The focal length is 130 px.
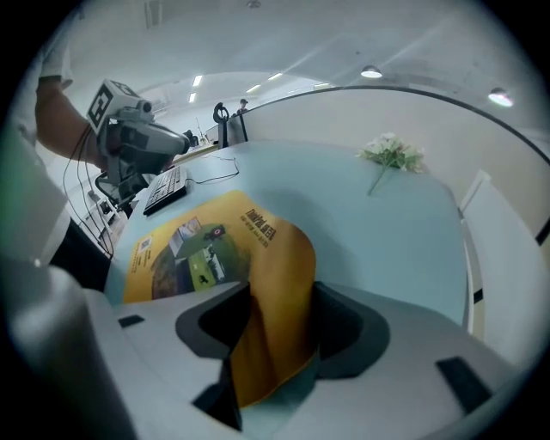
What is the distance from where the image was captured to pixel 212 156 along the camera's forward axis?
2.188 feet

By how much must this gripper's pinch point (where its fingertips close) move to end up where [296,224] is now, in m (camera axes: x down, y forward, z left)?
(-0.043, 0.066, -0.028)

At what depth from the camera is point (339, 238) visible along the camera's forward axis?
146mm

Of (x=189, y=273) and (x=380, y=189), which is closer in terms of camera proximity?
(x=189, y=273)

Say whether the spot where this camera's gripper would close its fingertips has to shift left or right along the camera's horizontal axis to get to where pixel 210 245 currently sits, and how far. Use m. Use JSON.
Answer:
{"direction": "left", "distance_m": 0.087}

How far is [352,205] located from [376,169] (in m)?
0.207

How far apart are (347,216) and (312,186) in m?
0.102

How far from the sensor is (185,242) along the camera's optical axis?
165 mm

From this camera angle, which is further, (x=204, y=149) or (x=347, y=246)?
(x=204, y=149)

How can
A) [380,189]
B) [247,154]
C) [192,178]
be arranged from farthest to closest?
1. [247,154]
2. [192,178]
3. [380,189]

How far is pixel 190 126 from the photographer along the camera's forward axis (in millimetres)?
3986

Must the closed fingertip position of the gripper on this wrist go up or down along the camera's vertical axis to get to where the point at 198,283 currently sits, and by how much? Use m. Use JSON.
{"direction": "down", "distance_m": 0.020}

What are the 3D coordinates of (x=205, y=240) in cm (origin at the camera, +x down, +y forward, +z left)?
(3.3, 16.6, 10.6)

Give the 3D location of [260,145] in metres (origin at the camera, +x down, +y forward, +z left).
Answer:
(-0.415, 0.684, 0.114)

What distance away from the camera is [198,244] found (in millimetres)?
161

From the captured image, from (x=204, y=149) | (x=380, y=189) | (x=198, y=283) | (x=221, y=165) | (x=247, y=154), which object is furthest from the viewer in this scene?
(x=204, y=149)

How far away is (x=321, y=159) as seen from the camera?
370 millimetres

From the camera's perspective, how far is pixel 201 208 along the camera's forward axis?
0.233m

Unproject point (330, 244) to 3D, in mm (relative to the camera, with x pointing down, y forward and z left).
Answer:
(31, 142, -58)

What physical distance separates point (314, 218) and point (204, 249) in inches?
6.19

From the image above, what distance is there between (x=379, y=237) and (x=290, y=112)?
2.461ft

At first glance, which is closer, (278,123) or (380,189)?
(380,189)

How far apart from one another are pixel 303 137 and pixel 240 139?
83.7cm

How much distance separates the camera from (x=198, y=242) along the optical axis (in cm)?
16.3

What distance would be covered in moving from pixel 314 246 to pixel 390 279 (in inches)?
3.49

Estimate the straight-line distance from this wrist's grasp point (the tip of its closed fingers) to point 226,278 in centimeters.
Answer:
5.4

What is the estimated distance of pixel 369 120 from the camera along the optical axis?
343 mm
